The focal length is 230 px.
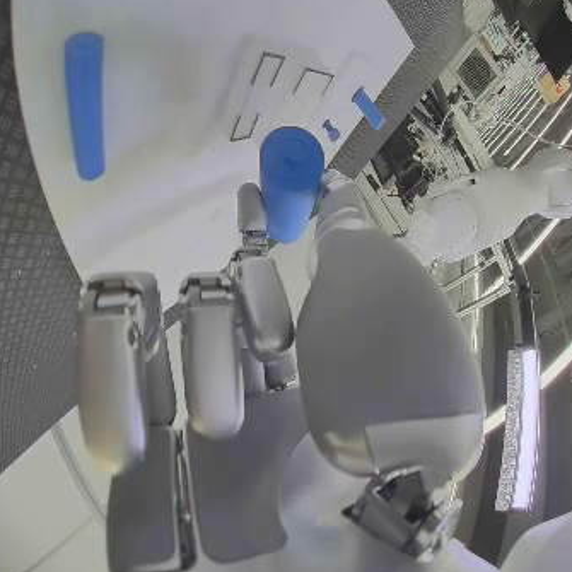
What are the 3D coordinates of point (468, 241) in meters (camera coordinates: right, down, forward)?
(0.284, -0.048, 0.286)

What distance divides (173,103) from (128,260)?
130 mm

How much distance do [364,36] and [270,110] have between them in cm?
10.8

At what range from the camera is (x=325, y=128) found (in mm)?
244

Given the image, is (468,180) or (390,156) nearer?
(468,180)

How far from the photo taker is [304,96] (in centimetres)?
17.3

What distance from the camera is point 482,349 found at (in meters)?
2.029

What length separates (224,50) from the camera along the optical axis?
9.2cm

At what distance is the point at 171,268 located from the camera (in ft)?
0.852

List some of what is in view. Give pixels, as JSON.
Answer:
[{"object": "short blue cylinder", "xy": [291, 181]}, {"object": "loose blue rod", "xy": [84, 103]}]

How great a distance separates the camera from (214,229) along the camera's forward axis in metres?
0.263

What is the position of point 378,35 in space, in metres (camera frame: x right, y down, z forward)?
(0.087, -0.193, 0.156)

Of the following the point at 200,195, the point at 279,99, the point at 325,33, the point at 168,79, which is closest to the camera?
the point at 168,79

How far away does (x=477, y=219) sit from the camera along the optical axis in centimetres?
27.8

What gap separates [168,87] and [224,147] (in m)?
0.071

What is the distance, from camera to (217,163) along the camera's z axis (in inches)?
6.65

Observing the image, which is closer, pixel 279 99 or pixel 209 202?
pixel 279 99

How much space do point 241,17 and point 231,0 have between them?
12mm
